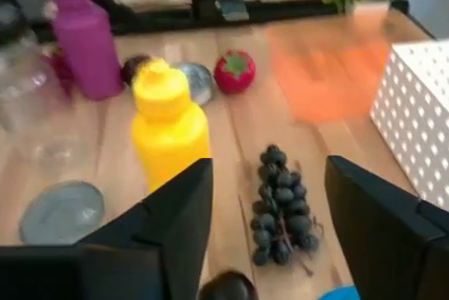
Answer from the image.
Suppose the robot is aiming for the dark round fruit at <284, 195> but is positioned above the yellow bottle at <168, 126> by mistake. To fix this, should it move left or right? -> right
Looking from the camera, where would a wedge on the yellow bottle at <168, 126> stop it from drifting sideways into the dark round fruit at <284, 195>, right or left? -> right
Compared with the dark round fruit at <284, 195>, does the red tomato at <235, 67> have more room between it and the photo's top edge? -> no
